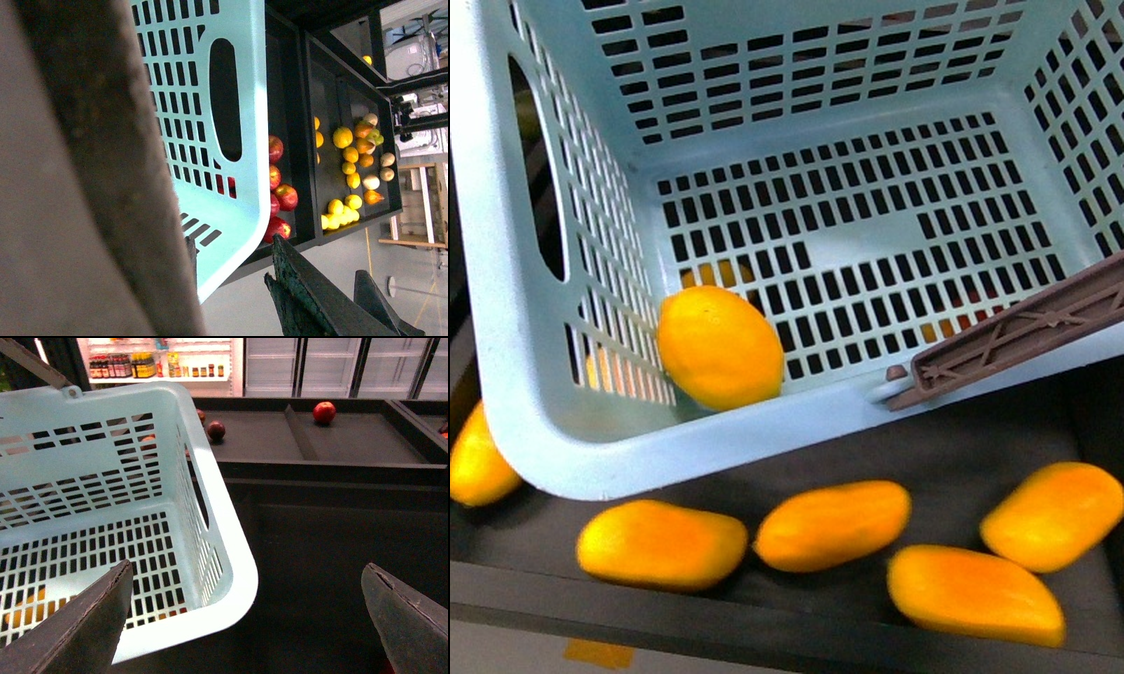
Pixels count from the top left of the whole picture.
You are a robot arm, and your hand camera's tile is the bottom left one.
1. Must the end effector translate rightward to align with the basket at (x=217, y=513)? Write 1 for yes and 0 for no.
0
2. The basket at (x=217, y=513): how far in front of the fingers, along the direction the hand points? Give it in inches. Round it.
5
